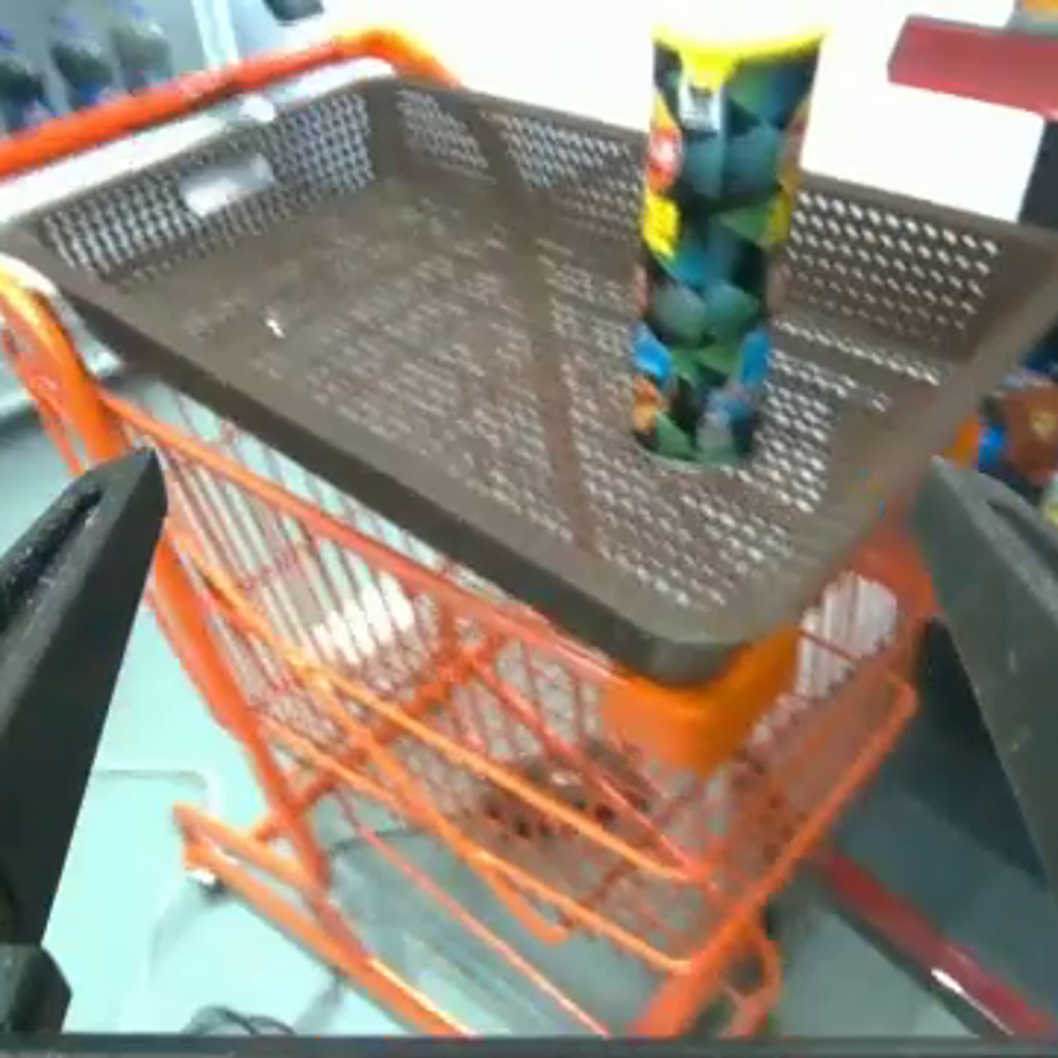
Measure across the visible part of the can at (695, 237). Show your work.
Physical size ~ 6.1 cm
Edge pixels: (642, 234), (782, 244)
Size in pixels = sqrt((782 - 642)**2 + (244 - 234)**2) = 140 px
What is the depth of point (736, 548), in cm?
46.9
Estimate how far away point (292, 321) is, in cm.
65.3
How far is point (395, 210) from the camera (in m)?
0.73
